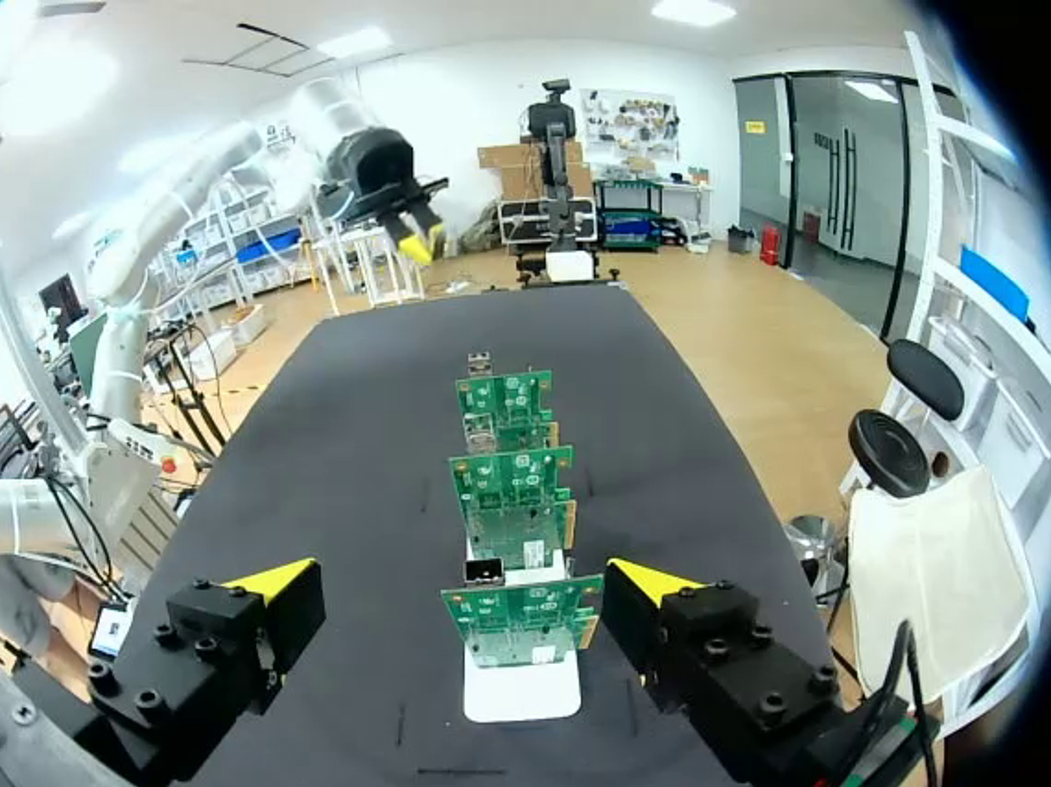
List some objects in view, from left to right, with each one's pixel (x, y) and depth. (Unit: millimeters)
1. white storage rack: [218, 233], 3562 mm
2. white plastic stand: [491, 695], 219 mm
3. green circuit board: [500, 413], 276 mm
4. green circuit board: [515, 509], 228 mm
5. cardboard box: [517, 185], 2955 mm
6. cardboard box: [519, 155], 2773 mm
7. green circuit board: [533, 623], 165 mm

